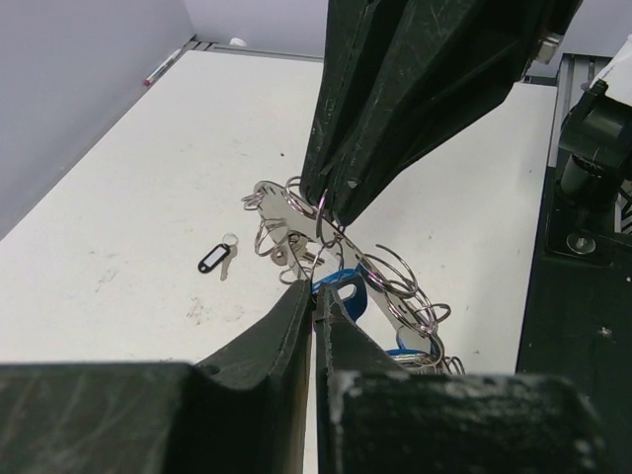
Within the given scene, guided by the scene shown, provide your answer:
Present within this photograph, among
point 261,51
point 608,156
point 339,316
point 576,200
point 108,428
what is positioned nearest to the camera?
point 108,428

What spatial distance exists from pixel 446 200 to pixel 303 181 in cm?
44.4

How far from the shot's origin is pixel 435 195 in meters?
0.556

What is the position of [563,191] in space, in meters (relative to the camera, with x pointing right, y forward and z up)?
(0.298, 0.502, 0.055)

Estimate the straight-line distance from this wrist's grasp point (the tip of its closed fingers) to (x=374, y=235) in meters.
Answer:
0.390

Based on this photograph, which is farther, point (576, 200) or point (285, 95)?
point (285, 95)

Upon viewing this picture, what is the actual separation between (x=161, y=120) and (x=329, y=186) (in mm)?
697

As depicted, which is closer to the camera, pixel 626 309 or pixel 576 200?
pixel 626 309

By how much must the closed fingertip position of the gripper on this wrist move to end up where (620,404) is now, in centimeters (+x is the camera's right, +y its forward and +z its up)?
(27.5, 22.1, -13.2)

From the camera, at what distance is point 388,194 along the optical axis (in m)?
0.569

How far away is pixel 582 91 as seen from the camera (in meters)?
0.629

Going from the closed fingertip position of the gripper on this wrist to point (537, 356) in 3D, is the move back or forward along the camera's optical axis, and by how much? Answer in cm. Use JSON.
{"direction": "forward", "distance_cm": 26.0}

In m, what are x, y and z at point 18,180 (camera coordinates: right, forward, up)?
(-0.467, 0.681, 0.089)

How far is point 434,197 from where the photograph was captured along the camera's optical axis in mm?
554

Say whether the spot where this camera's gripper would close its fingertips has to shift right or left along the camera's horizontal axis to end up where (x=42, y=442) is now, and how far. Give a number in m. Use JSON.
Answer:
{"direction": "left", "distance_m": 0.019}

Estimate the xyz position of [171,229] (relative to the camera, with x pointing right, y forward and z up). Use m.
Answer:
(-0.197, 0.591, 0.010)

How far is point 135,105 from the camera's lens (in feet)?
2.600

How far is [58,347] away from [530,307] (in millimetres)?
535

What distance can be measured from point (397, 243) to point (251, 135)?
31.4 cm

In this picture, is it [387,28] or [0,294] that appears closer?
[387,28]

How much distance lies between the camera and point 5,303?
559 millimetres

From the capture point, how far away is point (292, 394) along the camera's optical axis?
86 millimetres

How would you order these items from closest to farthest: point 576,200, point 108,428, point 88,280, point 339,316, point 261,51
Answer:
1. point 108,428
2. point 339,316
3. point 576,200
4. point 88,280
5. point 261,51

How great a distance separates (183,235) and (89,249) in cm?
13.4

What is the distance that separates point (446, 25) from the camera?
0.102 meters

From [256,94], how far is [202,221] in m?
0.286

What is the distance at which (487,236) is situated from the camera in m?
0.505
